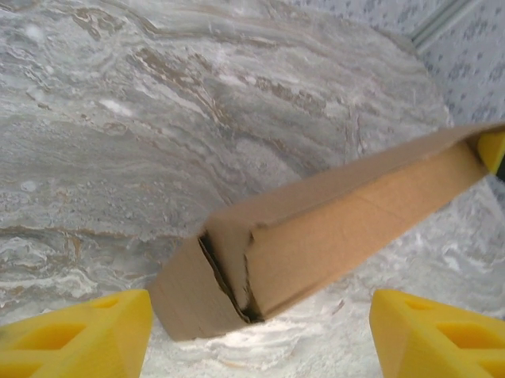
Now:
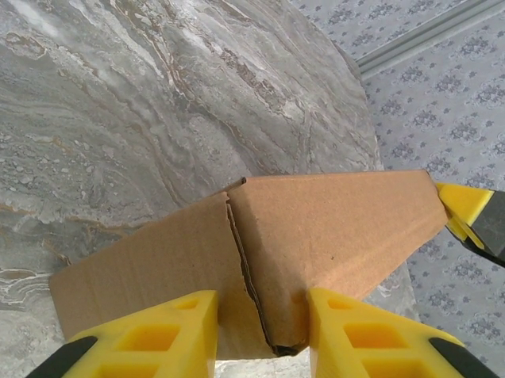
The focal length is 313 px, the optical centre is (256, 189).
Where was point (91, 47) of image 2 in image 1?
[154, 114]
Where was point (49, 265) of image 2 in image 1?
[151, 268]
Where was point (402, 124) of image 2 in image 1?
[477, 84]
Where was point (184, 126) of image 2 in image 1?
[232, 151]
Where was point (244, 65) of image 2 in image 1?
[278, 85]
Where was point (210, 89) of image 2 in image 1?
[250, 115]
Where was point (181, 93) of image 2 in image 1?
[225, 126]
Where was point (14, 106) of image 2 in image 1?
[115, 169]
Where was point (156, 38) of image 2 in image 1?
[199, 90]
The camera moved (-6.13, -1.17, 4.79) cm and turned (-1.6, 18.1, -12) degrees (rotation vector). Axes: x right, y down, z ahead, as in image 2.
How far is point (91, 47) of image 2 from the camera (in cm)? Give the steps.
Match in image 1: (154, 114)
Lens distortion: small
Without the rotation = (154, 114) rotated by (1.6, -18.1, 12) degrees = (51, 57)
Disparity in x = 51 - 91 = -40 px
Pixels from centre = 51 - 256 = -205 px
Depth = (focal length · move right - pixels from centre · move ahead) / disparity = (313 · (-6.13) - (-205) · 4.79) / (-40) = (-1918.69 - (-981.95)) / (-40) = -936.74 / (-40) = 23.4 cm
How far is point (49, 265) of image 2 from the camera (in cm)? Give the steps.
Match in image 1: (151, 268)
Lens distortion: small
Without the rotation = (151, 268) rotated by (1.6, -18.1, 12) degrees = (8, 233)
Disparity in x = 8 - 49 = -41 px
Pixels from centre = 8 - 256 = -248 px
Depth = (focal length · move right - pixels from centre · move ahead) / disparity = (313 · (-6.13) - (-248) · 4.79) / (-41) = (-1918.69 - (-1187.92)) / (-41) = -730.77 / (-41) = 17.8 cm
